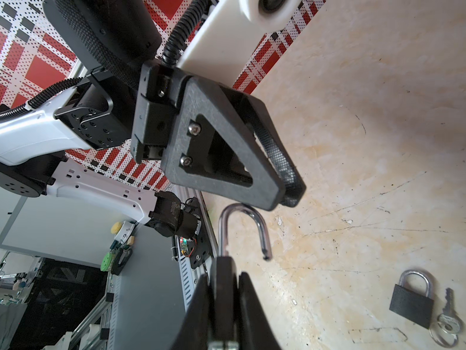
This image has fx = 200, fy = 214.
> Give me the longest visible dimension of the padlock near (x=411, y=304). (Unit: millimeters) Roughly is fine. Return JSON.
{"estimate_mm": 51}
